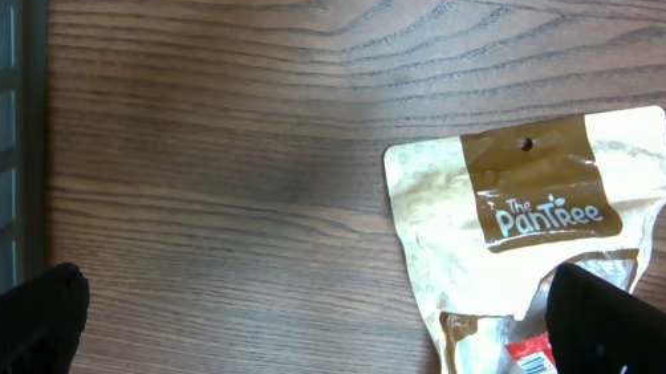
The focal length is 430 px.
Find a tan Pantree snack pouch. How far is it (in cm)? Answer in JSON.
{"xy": [528, 196], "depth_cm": 24.9}
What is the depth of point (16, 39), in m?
0.193
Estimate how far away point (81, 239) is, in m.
0.255
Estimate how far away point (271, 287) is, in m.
0.260
